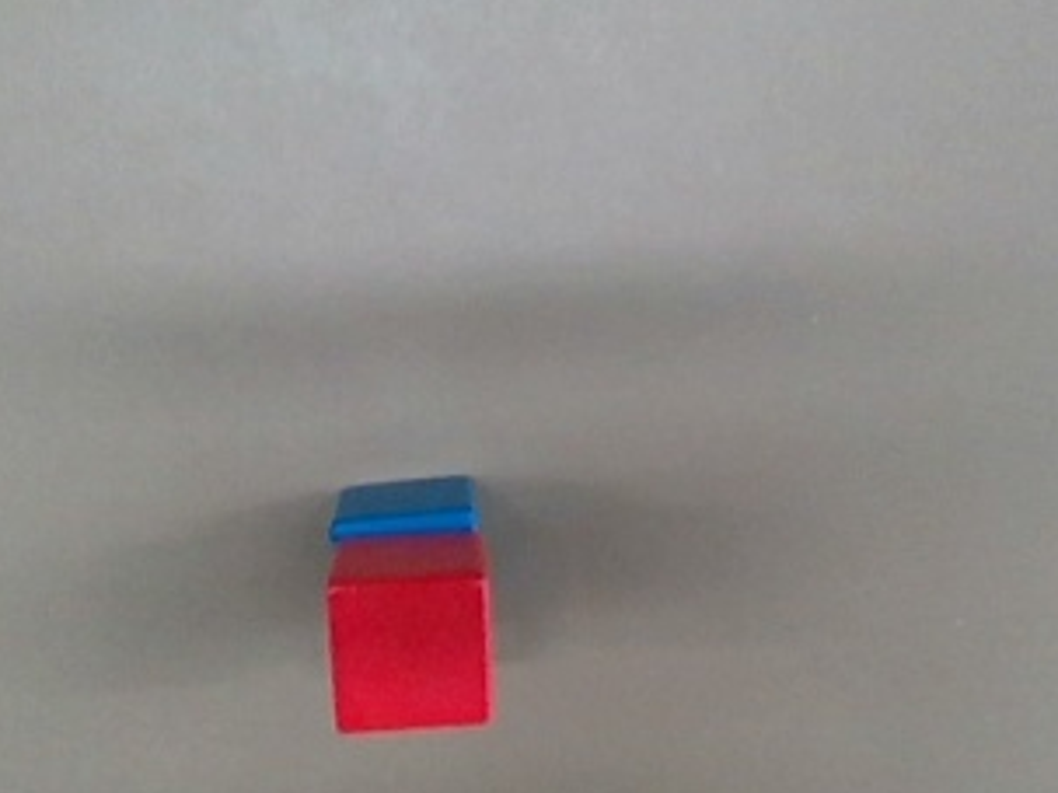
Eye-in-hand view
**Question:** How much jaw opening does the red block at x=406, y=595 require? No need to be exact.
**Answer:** I'd say 0.05 m.

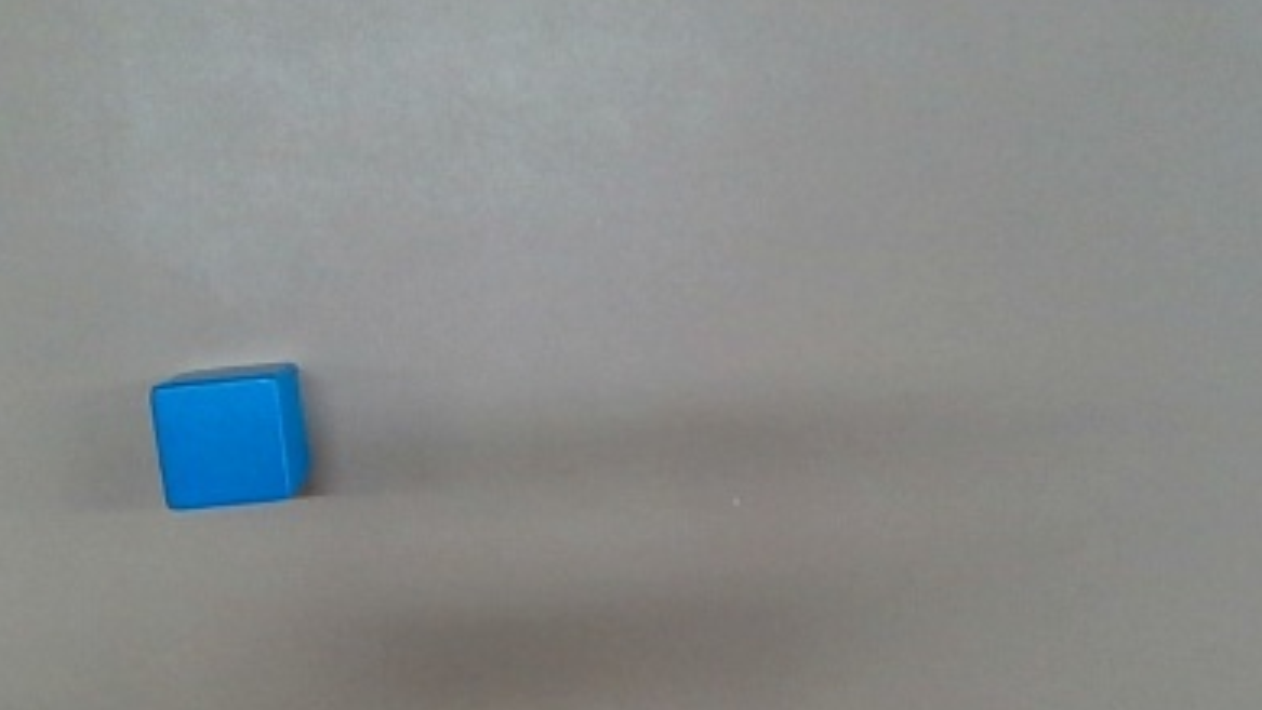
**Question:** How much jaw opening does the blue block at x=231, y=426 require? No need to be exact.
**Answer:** I'd say 0.06 m.

